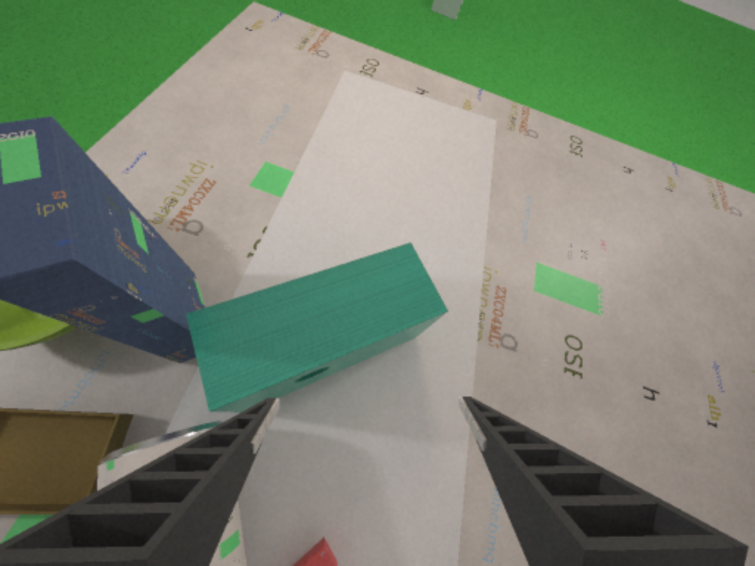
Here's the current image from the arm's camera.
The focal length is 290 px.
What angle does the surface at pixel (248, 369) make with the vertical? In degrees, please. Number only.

90

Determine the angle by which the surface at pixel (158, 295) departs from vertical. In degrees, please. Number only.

0

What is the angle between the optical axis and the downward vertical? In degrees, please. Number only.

26

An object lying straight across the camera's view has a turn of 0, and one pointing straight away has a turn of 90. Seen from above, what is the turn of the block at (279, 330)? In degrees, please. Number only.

25

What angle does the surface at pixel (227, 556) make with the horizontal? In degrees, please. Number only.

65

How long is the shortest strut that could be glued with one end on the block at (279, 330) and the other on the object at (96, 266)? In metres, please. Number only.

0.007

